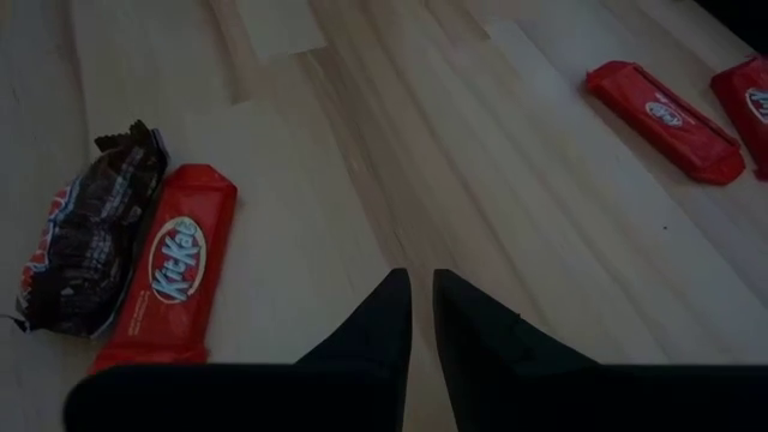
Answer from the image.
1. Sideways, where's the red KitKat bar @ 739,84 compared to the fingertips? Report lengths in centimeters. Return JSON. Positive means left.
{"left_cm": -18.8}
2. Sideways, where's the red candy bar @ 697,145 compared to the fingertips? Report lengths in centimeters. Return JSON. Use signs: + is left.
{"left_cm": -14.7}
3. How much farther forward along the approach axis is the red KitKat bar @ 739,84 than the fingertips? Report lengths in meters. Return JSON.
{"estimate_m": 0.136}
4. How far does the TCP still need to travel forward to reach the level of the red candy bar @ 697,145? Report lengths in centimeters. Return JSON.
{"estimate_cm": 10.2}
